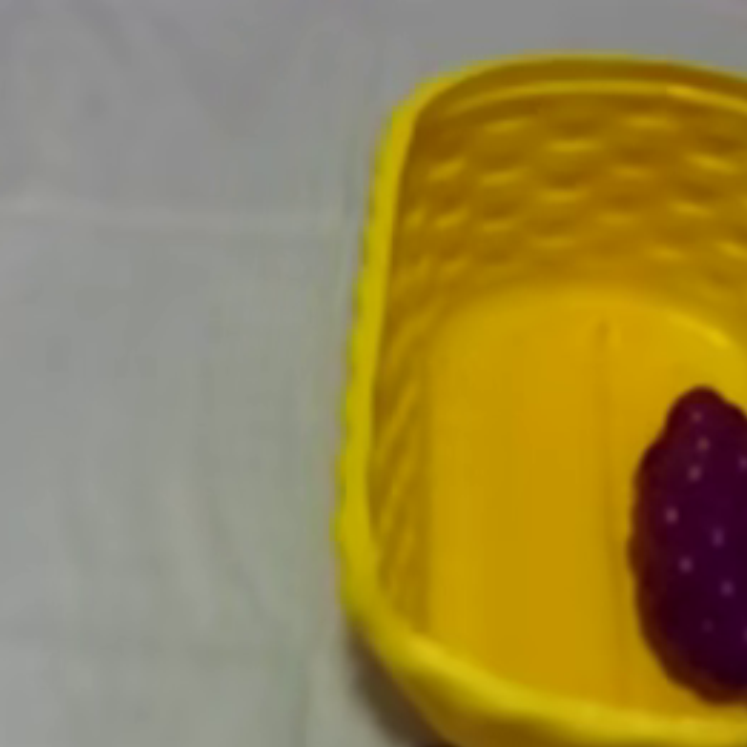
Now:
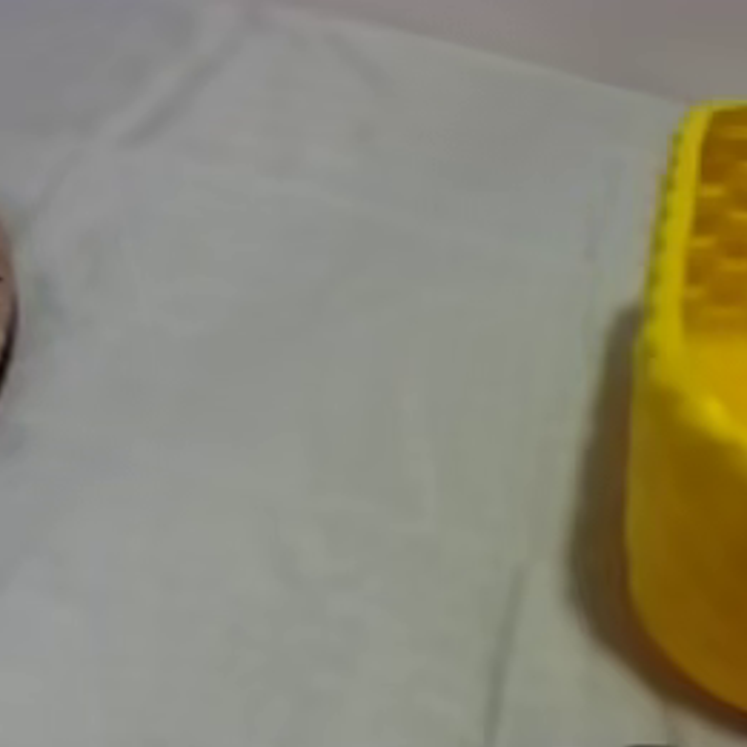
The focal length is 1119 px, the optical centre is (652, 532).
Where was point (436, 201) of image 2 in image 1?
[177, 184]
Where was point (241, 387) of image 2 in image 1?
out of view
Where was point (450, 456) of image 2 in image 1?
[217, 538]
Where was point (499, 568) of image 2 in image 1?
[282, 670]
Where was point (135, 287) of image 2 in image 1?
out of view
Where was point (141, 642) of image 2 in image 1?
out of view
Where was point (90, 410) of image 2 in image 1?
out of view
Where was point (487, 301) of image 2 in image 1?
[240, 313]
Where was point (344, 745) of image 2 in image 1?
out of view
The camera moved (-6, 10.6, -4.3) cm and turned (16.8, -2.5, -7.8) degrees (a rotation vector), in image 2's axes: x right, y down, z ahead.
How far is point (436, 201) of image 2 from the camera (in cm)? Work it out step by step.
Match in image 1: (177, 184)
Lens distortion: too large to triangulate
Depth ≈ 46.5 cm
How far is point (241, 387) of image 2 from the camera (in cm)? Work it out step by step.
Match in image 1: out of view, so can't triangulate
Depth ≈ 36.0 cm
